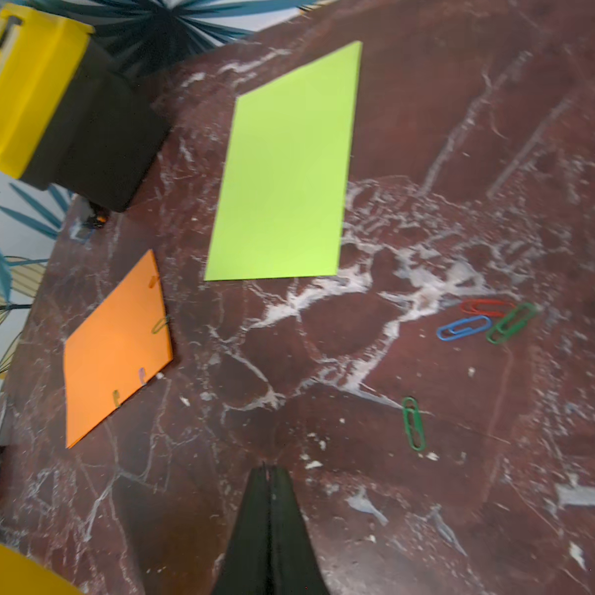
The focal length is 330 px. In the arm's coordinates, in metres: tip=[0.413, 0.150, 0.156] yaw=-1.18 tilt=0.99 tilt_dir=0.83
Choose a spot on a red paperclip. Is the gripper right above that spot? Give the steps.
Red paperclip: at (470, 306)
Spot straight below the gripper: (394, 463)
Offset right in the image ≈ 0.057 m
Offset up in the image ≈ 0.083 m
Image right, in the arm's axes = (cos(yaw), sin(yaw)) = (cos(-1.18), sin(-1.18)) = (0.381, -0.925)
Image up, in the arm's axes = (-sin(yaw), cos(yaw)) = (0.925, 0.381)
Move = offset right × image right + offset up × image up = 0.057 × (0.381, -0.925) + 0.083 × (0.925, 0.381) = (0.098, -0.021) m
New position = tip + move = (0.413, 0.150) + (0.098, -0.021) = (0.511, 0.129) m
Length of the move = √(0.098² + (-0.021)²) = 0.100 m
Lined up (within 0.02 m)? 0.100 ≥ 0.02, so no
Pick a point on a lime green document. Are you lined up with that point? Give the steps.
Lime green document: at (281, 205)
Spot straight below the gripper: (394, 463)
Offset right in the image ≈ -0.074 m
Offset up in the image ≈ 0.203 m
Image right, in the arm's axes = (cos(yaw), sin(yaw)) = (cos(-1.18), sin(-1.18)) = (0.381, -0.925)
Image up, in the arm's axes = (-sin(yaw), cos(yaw)) = (0.925, 0.381)
Move = offset right × image right + offset up × image up = -0.074 × (0.381, -0.925) + 0.203 × (0.925, 0.381) = (0.160, 0.146) m
New position = tip + move = (0.413, 0.150) + (0.160, 0.146) = (0.573, 0.296) m
Length of the move = √(0.160² + 0.146²) = 0.217 m
Lined up (within 0.02 m)? 0.217 ≥ 0.02, so no
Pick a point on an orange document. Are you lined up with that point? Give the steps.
Orange document: at (120, 345)
Spot straight below the gripper: (394, 463)
Offset right in the image ≈ -0.310 m
Offset up in the image ≈ 0.111 m
Image right, in the arm's axes = (cos(yaw), sin(yaw)) = (cos(-1.18), sin(-1.18)) = (0.381, -0.925)
Image up, in the arm's axes = (-sin(yaw), cos(yaw)) = (0.925, 0.381)
Move = offset right × image right + offset up × image up = -0.310 × (0.381, -0.925) + 0.111 × (0.925, 0.381) = (-0.015, 0.329) m
New position = tip + move = (0.413, 0.150) + (-0.015, 0.329) = (0.398, 0.479) m
Length of the move = √((-0.015)² + 0.329²) = 0.329 m
Lined up (within 0.02 m)? 0.329 ≥ 0.02, so no
